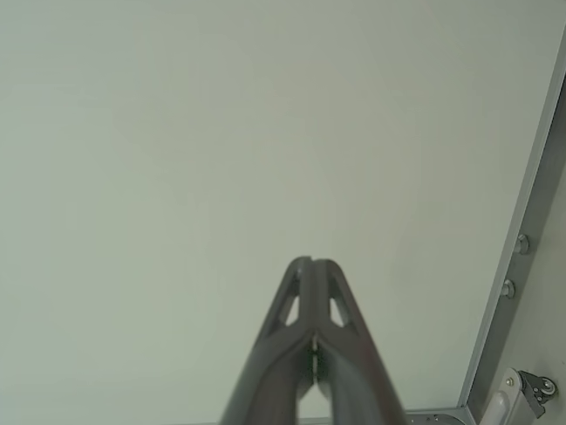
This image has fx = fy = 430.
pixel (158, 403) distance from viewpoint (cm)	84
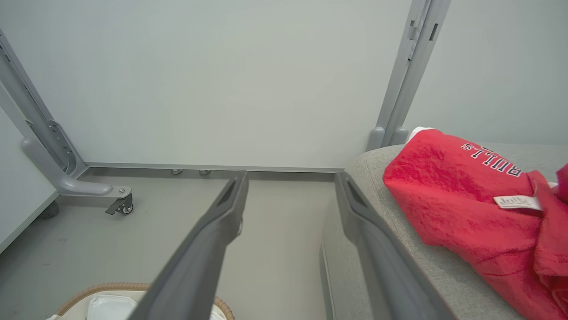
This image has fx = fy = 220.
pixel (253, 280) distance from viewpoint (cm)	51
